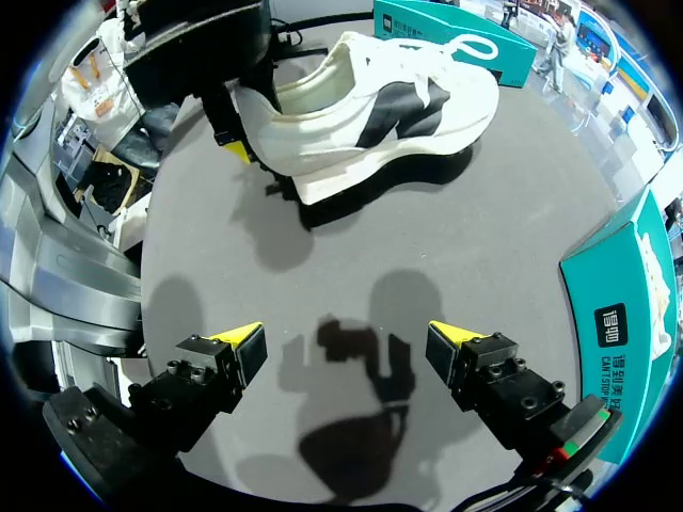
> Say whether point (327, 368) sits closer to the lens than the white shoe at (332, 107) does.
no
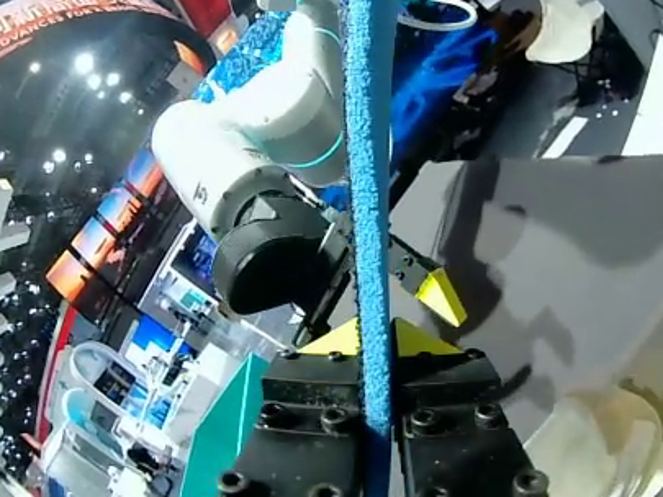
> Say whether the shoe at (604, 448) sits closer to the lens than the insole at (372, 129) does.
no
